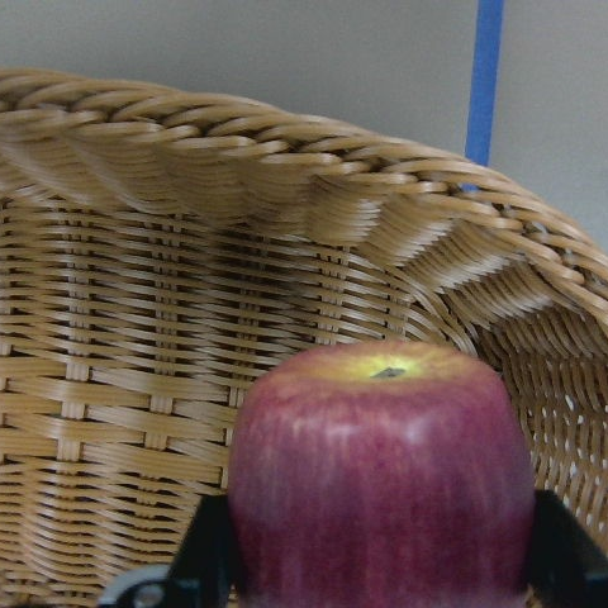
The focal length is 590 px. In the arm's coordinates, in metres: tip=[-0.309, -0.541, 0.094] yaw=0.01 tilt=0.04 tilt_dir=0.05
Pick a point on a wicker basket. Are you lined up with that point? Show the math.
Wicker basket: pixel (136, 241)
Where the gripper would land: (375, 516)
Gap right in the image ≈ -0.081 m
Gap up in the image ≈ 0.076 m
Image right, in the arm's axes = (cos(yaw), sin(yaw)) = (cos(0.01), sin(0.01)) = (1.000, 0.010)
Image up, in the arm's axes = (-sin(yaw), cos(yaw)) = (-0.010, 1.000)
Move = gap right × image right + gap up × image up = -0.081 × (1.000, 0.010) + 0.076 × (-0.010, 1.000) = (-0.082, 0.075) m
Goal = tip + move = (-0.309, -0.541) + (-0.082, 0.075) = (-0.391, -0.466) m
Distance to move = √((-0.082)² + 0.075²) = 0.111 m
Lined up (within 0.02 m)? 0.111 ≥ 0.02, so no
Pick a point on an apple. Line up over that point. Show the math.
Apple: pixel (381, 487)
Where the gripper would land: (375, 516)
Gap right in the image ≈ -0.002 m
Gap up in the image ≈ 0.023 m
Image right, in the arm's axes = (cos(yaw), sin(yaw)) = (cos(0.01), sin(0.01)) = (1.000, 0.010)
Image up, in the arm's axes = (-sin(yaw), cos(yaw)) = (-0.010, 1.000)
Move = gap right × image right + gap up × image up = -0.002 × (1.000, 0.010) + 0.023 × (-0.010, 1.000) = (-0.002, 0.023) m
Goal = tip + move = (-0.309, -0.541) + (-0.002, 0.023) = (-0.311, -0.518) m
Distance to move = √((-0.002)² + 0.023²) = 0.023 m
Lined up before moving (within 0.02 m)? 0.023 ≥ 0.02, so no
